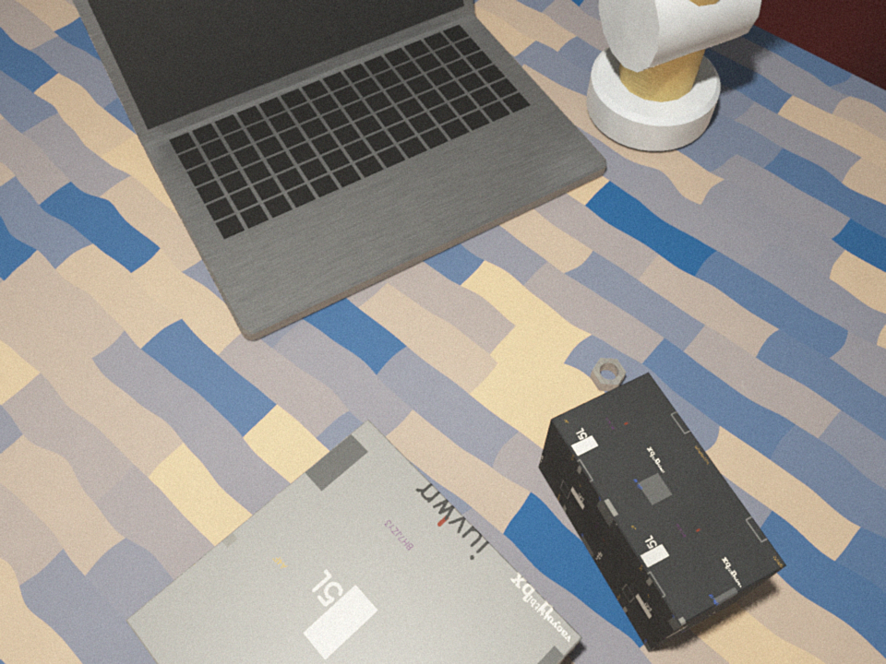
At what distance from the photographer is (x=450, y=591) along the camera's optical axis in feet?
1.436

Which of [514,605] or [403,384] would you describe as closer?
[514,605]

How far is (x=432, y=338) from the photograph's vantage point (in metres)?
0.561

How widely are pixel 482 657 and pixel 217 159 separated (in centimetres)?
41.3

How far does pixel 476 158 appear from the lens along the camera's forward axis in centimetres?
62.9

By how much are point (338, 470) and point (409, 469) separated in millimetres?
41

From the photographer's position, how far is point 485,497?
0.504m

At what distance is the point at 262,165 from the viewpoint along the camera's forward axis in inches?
24.59

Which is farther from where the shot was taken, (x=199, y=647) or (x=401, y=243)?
(x=401, y=243)

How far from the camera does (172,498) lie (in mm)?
505

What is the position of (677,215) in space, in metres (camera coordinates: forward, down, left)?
(0.615, -0.087, -0.176)

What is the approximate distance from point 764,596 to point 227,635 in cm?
30.1

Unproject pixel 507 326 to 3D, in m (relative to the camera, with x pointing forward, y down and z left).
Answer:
(0.566, -0.004, -0.044)

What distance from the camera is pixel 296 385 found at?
1.784ft

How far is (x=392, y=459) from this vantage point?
47.6cm

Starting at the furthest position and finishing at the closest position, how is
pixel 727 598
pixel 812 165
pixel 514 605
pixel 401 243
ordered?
pixel 812 165
pixel 401 243
pixel 514 605
pixel 727 598

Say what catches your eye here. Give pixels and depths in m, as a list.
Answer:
- laptop (330, 136): 0.639 m

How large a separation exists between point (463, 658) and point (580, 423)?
137 mm
